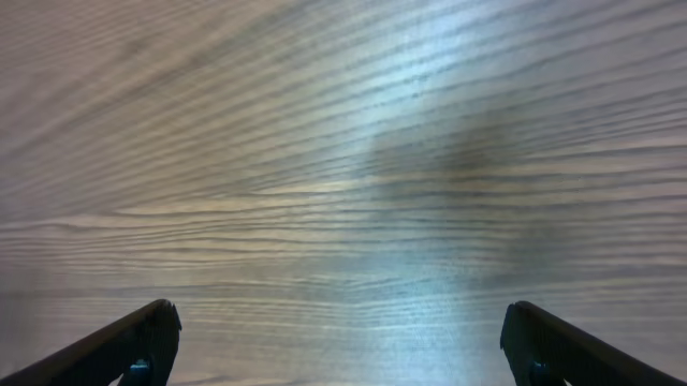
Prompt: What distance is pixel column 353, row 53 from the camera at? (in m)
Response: Somewhere near 0.208m.

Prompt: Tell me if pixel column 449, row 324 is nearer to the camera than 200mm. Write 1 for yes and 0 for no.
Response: 0

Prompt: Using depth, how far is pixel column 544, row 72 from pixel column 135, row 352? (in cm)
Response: The distance is about 21.1cm.

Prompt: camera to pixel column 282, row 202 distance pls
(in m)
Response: Roughly 0.248m from the viewpoint.

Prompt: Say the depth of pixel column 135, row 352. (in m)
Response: The camera is 0.076m from pixel column 135, row 352.

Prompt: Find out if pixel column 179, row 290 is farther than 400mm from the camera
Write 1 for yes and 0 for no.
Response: 0

